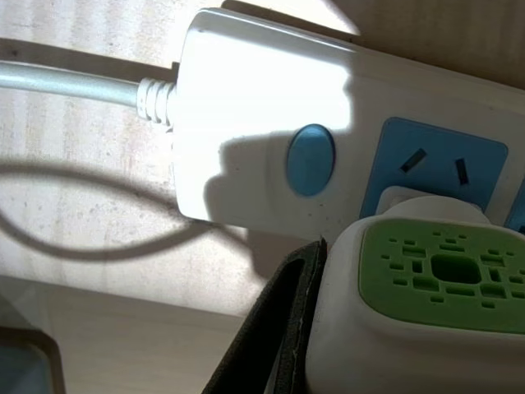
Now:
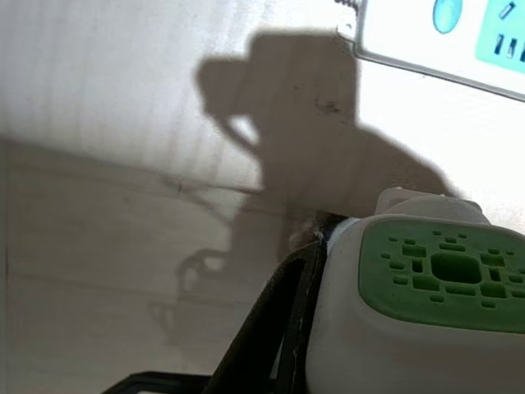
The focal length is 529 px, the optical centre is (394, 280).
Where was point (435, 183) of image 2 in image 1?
hidden
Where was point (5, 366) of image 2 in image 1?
[43, 307]
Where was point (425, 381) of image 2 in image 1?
moved
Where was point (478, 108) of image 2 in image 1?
hidden
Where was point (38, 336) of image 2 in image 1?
hidden
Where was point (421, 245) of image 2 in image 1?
on the gripper
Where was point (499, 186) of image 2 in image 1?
hidden
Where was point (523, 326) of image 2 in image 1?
on the gripper
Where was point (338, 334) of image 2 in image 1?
on the gripper
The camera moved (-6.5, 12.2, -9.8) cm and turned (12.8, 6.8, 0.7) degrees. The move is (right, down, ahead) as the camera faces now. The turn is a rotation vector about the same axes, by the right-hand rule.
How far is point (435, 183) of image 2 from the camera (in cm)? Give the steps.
Same point in image 1: hidden, so can't triangulate
Depth ≈ 28.5 cm
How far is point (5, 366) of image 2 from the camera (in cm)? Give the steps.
Same point in image 1: (43, 307)
Lens distortion: too large to triangulate
Depth ≈ 105.2 cm
